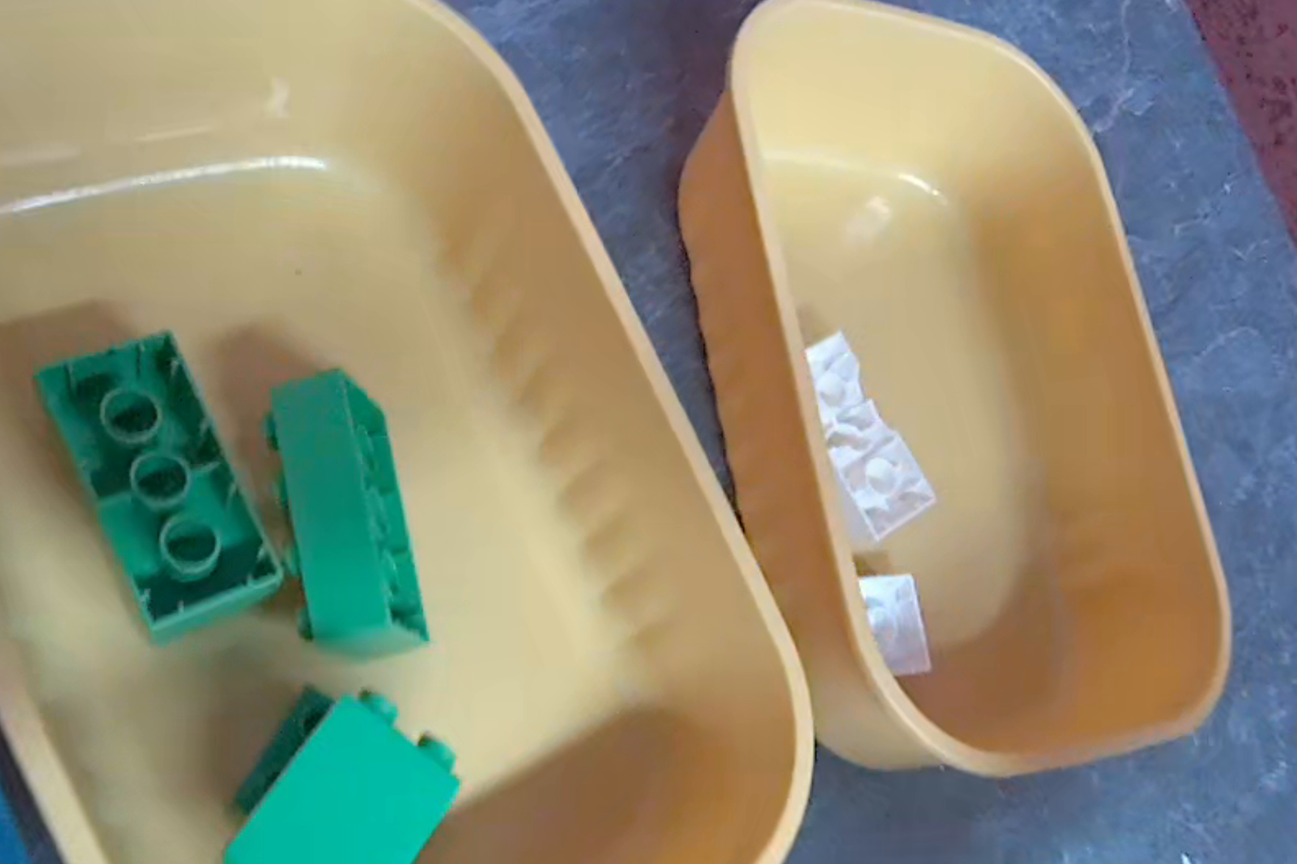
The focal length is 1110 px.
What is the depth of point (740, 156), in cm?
33.1
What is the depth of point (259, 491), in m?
0.294
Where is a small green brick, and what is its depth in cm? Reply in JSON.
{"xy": [182, 530], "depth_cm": 26.5}
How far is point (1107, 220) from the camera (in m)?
0.409
